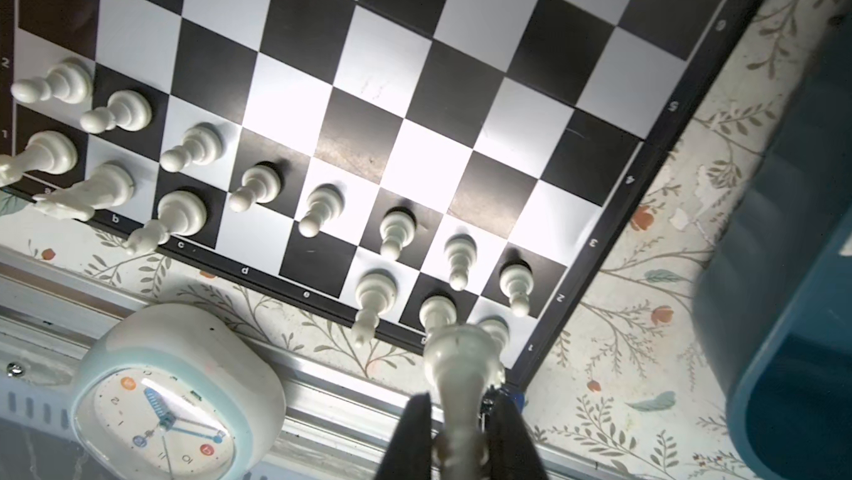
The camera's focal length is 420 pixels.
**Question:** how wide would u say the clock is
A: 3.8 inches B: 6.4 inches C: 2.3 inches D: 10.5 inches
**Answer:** A

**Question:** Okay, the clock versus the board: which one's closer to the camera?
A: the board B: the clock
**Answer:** A

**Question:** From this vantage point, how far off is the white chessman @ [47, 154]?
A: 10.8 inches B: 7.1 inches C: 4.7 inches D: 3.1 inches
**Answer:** B

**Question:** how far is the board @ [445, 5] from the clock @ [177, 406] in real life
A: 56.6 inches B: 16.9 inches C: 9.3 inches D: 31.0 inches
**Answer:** C

